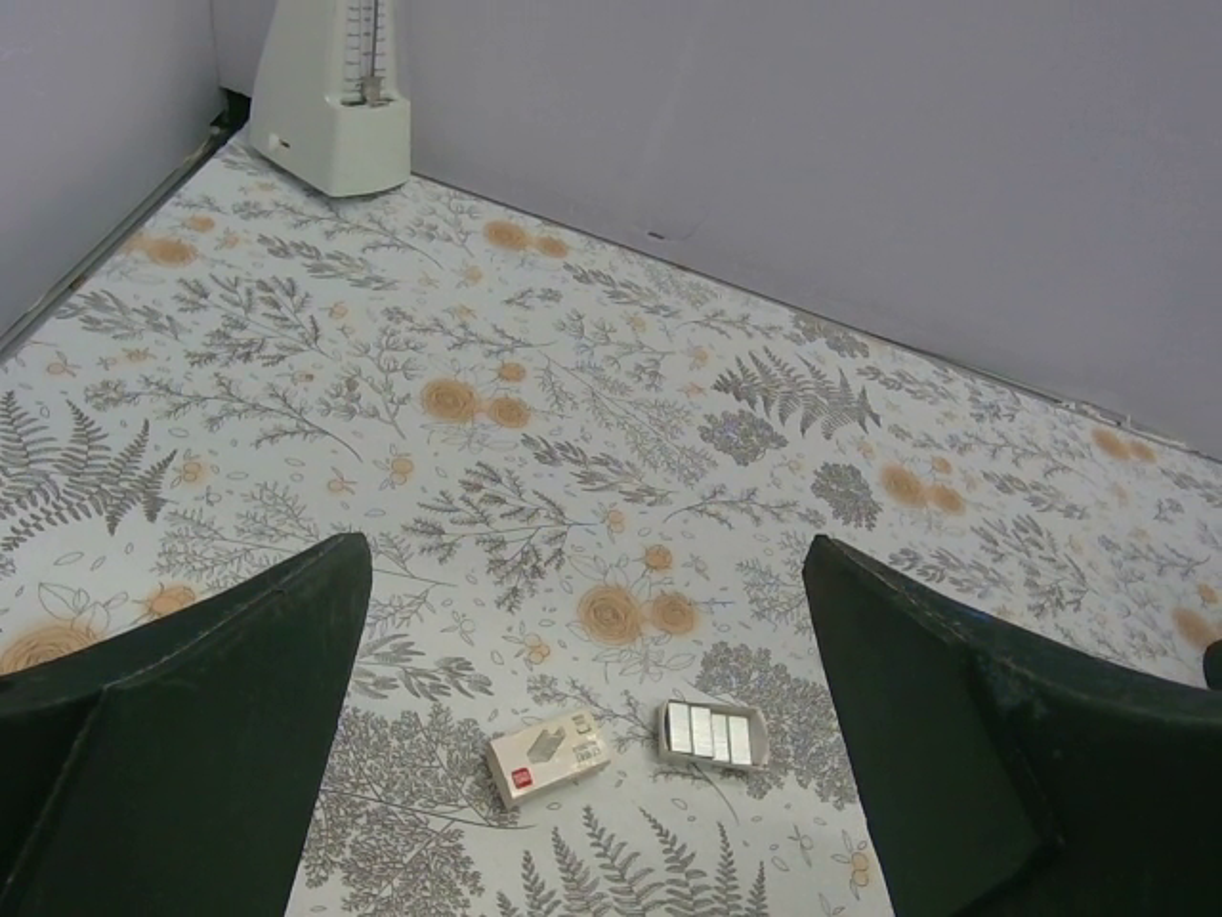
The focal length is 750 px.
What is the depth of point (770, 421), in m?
0.593
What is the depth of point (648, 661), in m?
0.433
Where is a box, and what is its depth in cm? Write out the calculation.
Position in the image: (562, 749)
Endpoints: (493, 778), (599, 732)
Size in pixels = √((599 - 493)² + (778 - 732)²) = 116 px
Actual size ≈ 5.7 cm
Distance = focal length × actual size / size in pixels = 750 × 5.7 / 116 = 36.9 cm
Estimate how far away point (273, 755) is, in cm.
10.6
